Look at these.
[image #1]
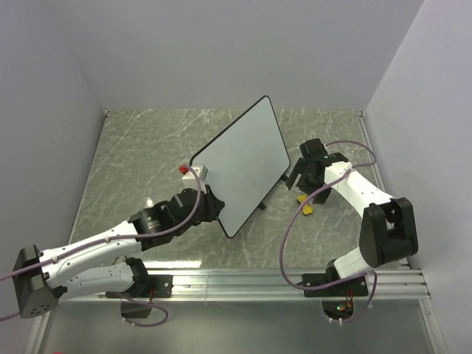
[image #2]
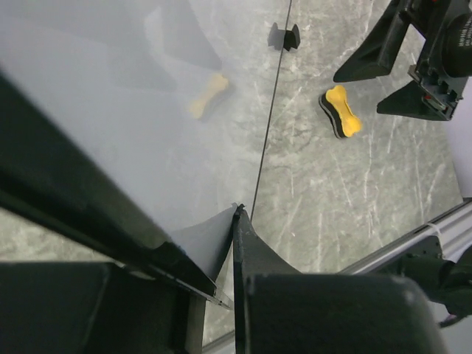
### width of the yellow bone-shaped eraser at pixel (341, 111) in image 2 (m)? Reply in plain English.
Somewhere near 0.033 m.

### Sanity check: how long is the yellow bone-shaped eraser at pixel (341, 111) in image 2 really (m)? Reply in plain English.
Probably 0.074 m.

